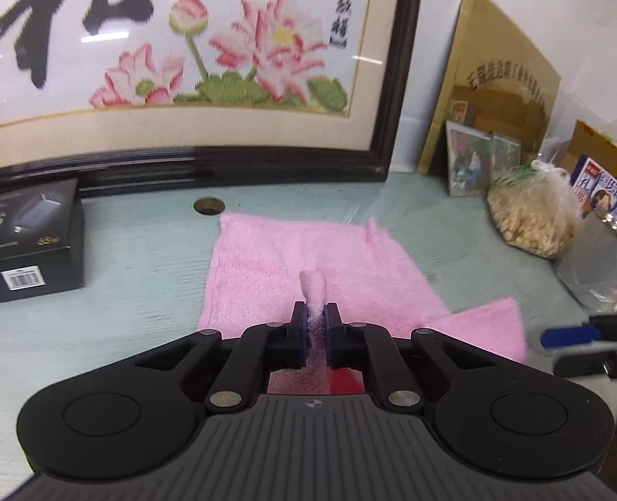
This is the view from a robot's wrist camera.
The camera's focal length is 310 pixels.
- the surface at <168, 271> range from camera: 24.1 centimeters
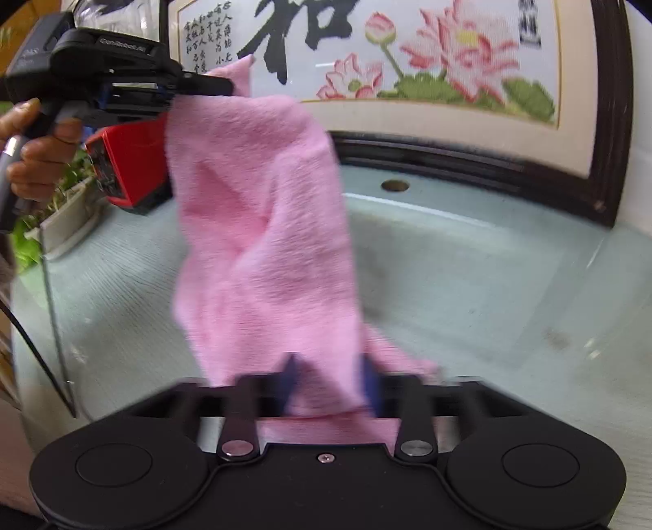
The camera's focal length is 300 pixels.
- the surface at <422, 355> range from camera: 19.1 centimeters
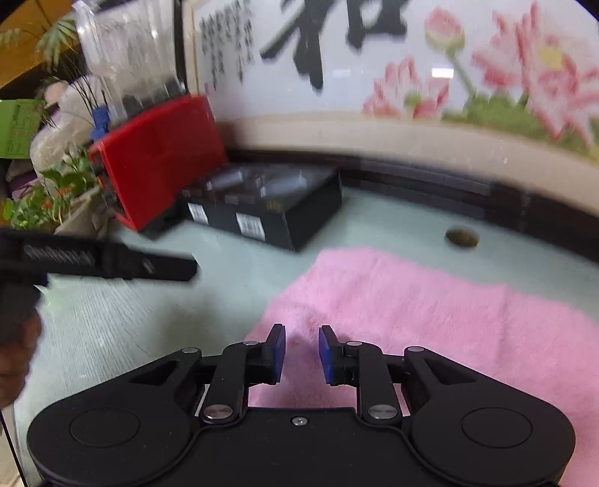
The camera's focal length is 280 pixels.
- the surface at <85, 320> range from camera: 26.3 centimeters
